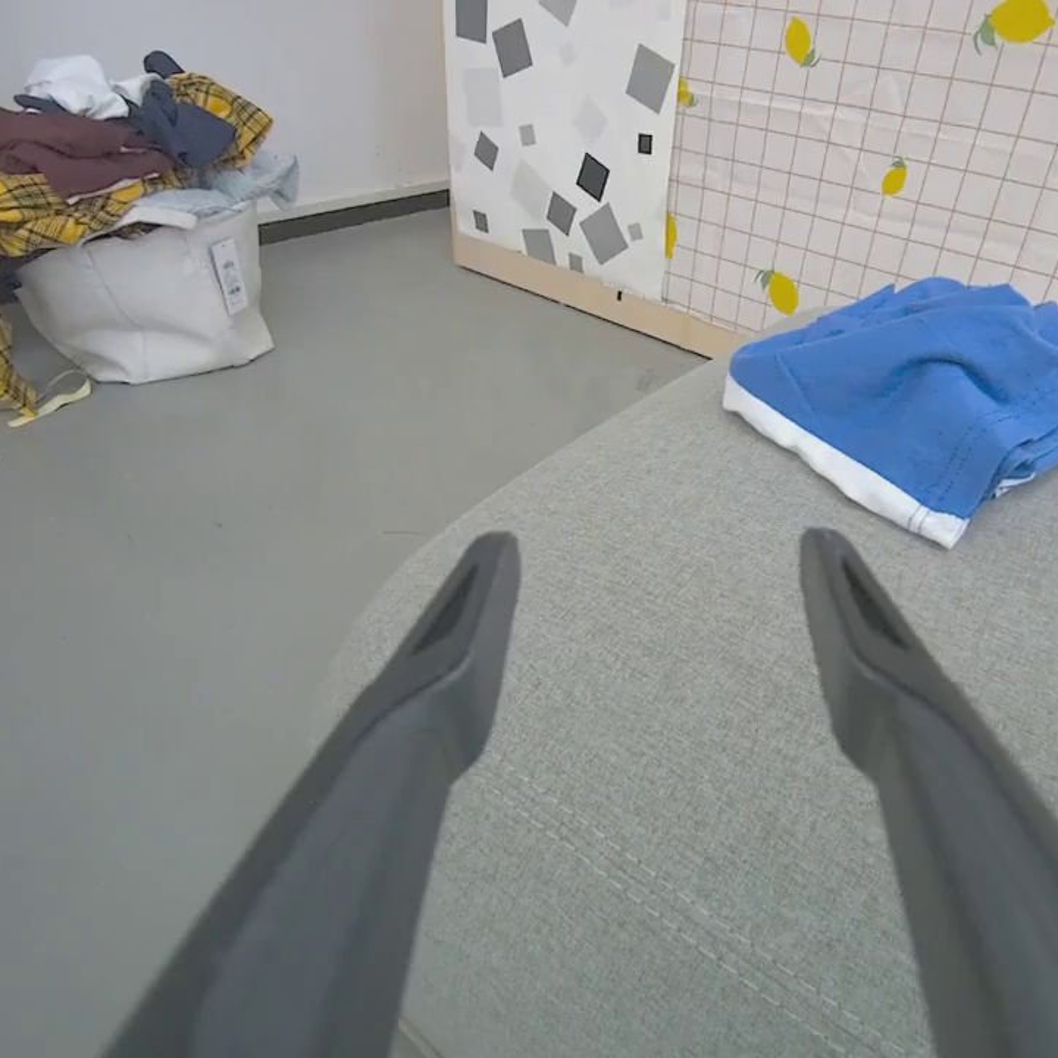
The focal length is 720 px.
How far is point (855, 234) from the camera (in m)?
1.031
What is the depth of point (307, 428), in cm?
106.2
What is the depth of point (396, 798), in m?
0.069
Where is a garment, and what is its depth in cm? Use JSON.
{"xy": [944, 387], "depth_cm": 31.5}
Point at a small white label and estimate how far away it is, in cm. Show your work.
Position in the image: (225, 254)
Edge pixels: (221, 241), (239, 311)
Apparent size = sqrt((239 - 221)^2 + (311 - 241)^2) = 72 px
True size: about 10.5 cm
Distance from the camera = focal length * true size / apparent size = 720 * 10.5 / 72 = 105.0 cm
